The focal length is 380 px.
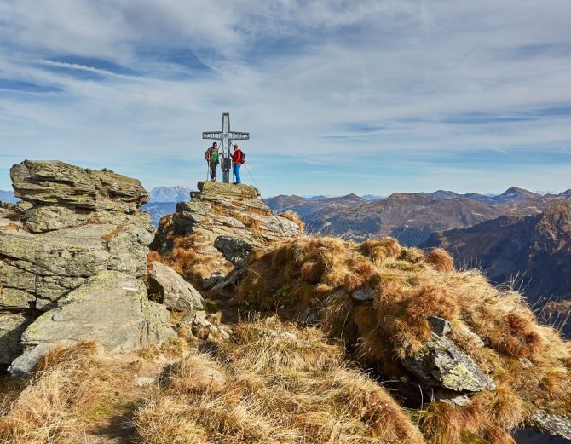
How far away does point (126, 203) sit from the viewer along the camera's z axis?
929 inches

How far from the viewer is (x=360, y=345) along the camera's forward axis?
13682 millimetres

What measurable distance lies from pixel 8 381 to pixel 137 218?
12.3 metres

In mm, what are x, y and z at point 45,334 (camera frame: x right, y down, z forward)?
(-8225, 3869, 12480)

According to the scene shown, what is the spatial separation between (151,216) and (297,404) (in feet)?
63.0

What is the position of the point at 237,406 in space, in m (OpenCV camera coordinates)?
(-1.10, 4.17, 8.51)

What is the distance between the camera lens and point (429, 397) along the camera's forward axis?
11716mm

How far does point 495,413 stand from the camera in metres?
11.6

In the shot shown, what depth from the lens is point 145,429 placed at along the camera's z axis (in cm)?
799

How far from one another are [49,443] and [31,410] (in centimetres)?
185

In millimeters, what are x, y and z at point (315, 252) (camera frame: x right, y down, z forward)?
(1459, 1555, 19237)

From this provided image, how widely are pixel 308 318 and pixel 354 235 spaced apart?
32.7 feet

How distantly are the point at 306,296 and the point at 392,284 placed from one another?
428cm

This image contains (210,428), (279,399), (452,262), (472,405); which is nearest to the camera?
(210,428)

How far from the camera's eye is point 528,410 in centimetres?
1207

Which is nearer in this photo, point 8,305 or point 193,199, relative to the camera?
point 8,305

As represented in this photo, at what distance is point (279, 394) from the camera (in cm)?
1000

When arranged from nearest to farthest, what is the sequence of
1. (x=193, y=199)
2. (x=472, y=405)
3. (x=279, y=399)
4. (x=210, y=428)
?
(x=210, y=428), (x=279, y=399), (x=472, y=405), (x=193, y=199)

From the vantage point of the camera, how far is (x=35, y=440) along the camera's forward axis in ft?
22.0

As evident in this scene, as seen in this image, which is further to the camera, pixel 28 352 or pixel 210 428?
pixel 28 352

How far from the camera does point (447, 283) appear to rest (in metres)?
16.0

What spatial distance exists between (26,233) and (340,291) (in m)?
14.4

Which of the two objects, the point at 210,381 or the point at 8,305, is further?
the point at 8,305
